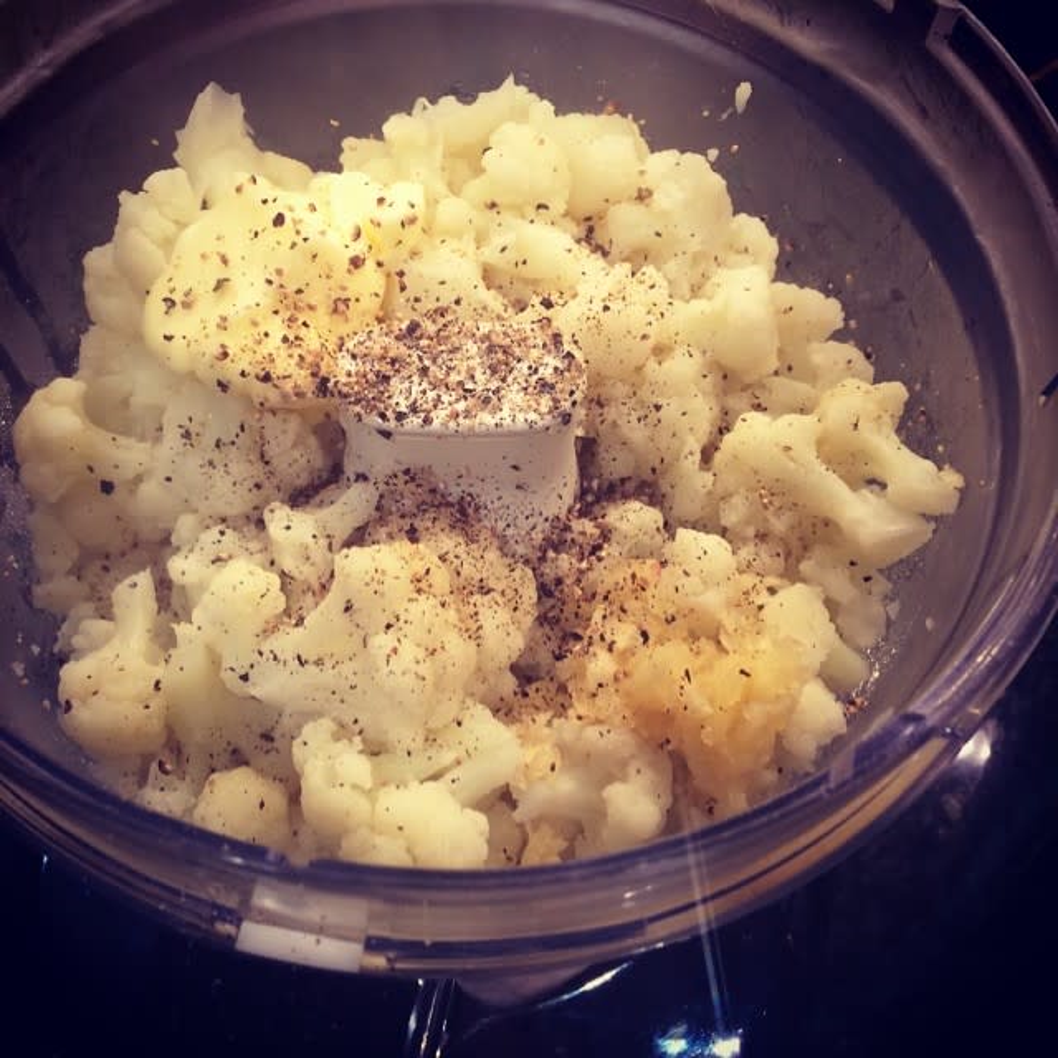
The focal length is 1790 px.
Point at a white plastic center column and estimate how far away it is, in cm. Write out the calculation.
Position in the image: (470, 415)
Edge pixels: (341, 356), (576, 465)
Apparent size = √((576 − 341)² + (465 − 356)²) = 259 px
Physical size ≈ 4.5 cm
Distance = focal length × physical size / apparent size = 1790 × 4.5 / 259 = 31.1 cm
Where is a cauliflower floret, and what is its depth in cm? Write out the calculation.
Position in the image: (354, 645)
Edge pixels: (195, 619), (473, 655)
Apparent size = √((473 − 195)² + (655 − 619)²) = 280 px
Physical size ≈ 4.7 cm
Distance = focal length × physical size / apparent size = 1790 × 4.7 / 280 = 30.0 cm
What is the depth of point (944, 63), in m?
0.326
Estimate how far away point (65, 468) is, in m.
0.328
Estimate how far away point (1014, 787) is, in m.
0.341
